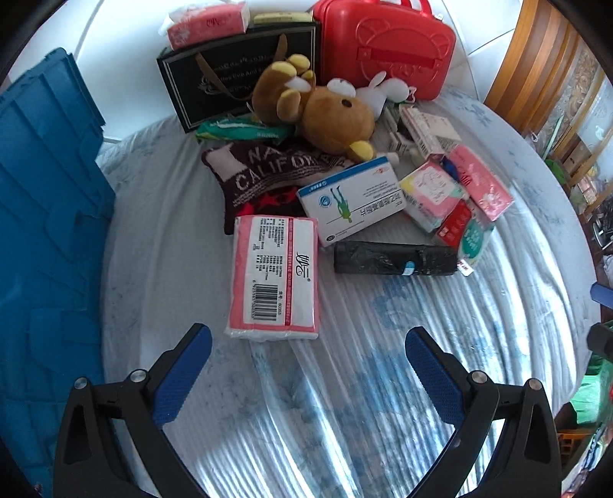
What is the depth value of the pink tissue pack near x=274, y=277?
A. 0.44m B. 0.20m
B
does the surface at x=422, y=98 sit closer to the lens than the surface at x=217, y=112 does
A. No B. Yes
A
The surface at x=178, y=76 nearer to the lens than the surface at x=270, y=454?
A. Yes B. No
B
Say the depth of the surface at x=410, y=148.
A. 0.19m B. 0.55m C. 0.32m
C
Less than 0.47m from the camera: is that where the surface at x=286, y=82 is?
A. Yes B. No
A
